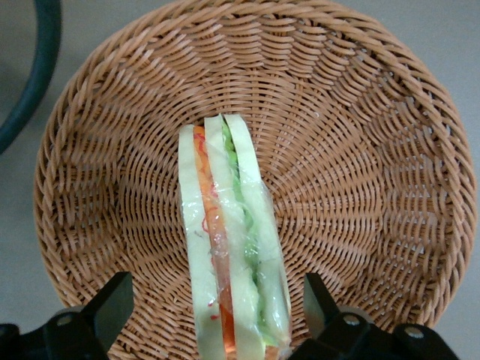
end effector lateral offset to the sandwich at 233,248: Right by 0.8 centimeters.
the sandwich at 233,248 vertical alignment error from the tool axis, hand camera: Up by 2.2 centimeters.
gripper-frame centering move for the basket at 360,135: Right by 10.1 centimeters and up by 7.9 centimeters.
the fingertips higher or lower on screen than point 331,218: Lower.
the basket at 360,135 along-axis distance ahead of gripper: 6.7 centimeters.
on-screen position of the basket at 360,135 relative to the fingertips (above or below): Above.
